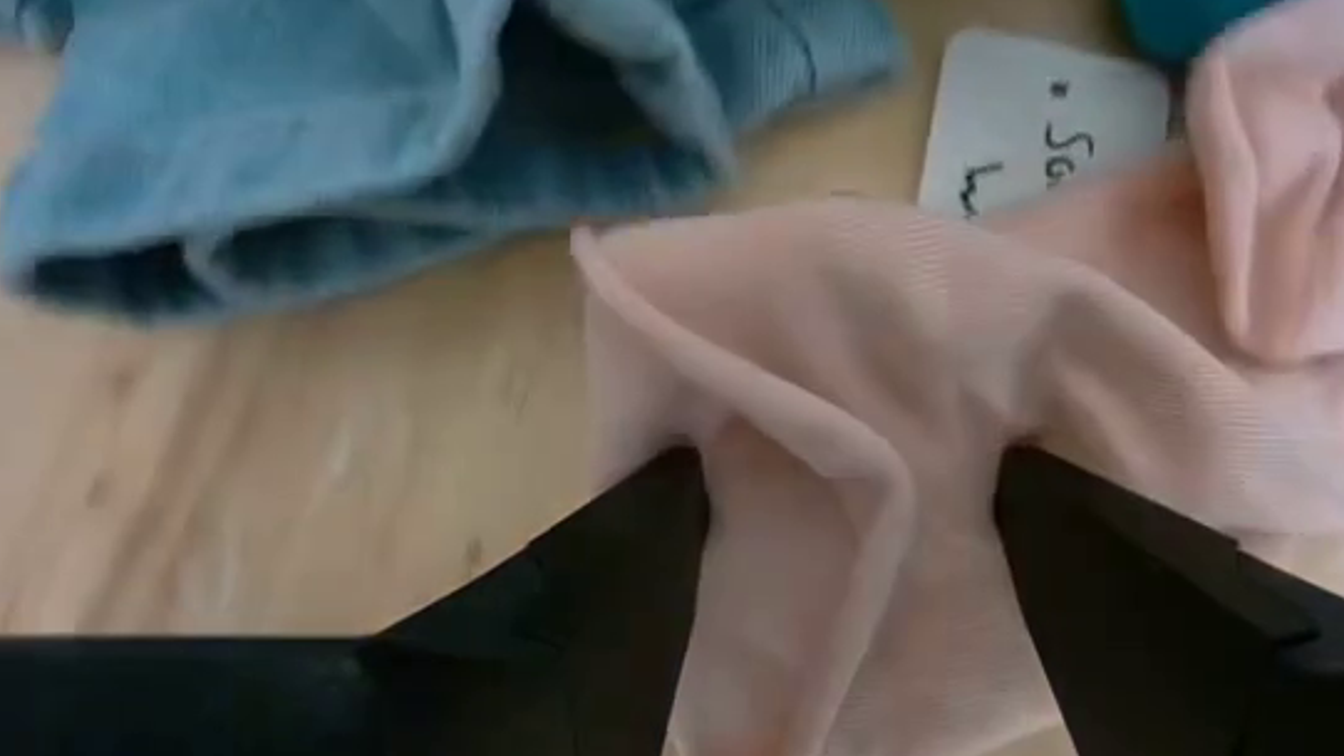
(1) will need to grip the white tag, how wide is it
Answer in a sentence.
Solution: The estimated width of the white tag is 3.3cm.
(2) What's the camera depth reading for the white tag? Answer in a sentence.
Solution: By my estimate, the white tag is 12.0cm from the camera.
